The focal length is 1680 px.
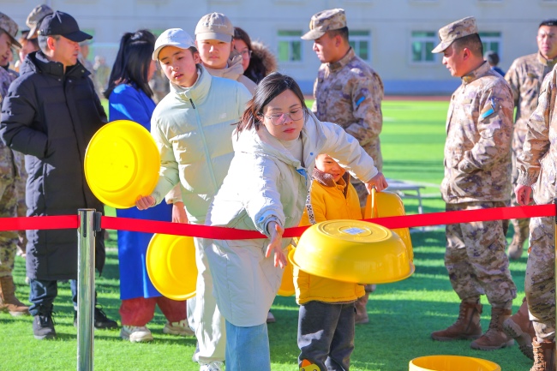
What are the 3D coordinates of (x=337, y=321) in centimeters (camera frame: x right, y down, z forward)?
(34, 78, 970)

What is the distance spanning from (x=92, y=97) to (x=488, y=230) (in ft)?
10.5

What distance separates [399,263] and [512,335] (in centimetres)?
298

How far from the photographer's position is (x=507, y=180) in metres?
12.0

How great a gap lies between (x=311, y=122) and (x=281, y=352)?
3.21 m

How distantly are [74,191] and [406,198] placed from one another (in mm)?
14409

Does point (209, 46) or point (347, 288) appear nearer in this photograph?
point (347, 288)

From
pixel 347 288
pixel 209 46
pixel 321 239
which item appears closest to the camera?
pixel 321 239

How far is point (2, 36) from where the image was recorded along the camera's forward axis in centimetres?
1452

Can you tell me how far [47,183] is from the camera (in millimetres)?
12258

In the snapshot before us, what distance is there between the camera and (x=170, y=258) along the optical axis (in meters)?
10.7

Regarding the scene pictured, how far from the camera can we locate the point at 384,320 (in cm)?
1339

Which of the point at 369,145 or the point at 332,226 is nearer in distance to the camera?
the point at 332,226

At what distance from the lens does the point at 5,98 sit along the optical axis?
12266mm

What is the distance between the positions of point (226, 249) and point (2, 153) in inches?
228

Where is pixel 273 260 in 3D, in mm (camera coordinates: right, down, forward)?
(-25, 393, 8883)

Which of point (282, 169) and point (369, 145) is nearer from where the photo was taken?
point (282, 169)

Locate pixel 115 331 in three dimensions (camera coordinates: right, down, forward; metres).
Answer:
(-1.25, 1.12, 12.89)

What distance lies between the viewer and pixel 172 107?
10.2 metres

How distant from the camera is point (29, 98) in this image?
12148 millimetres

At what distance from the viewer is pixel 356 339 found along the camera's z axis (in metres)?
12.4

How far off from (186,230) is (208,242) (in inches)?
5.8

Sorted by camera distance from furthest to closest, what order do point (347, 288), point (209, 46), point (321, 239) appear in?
point (209, 46)
point (347, 288)
point (321, 239)
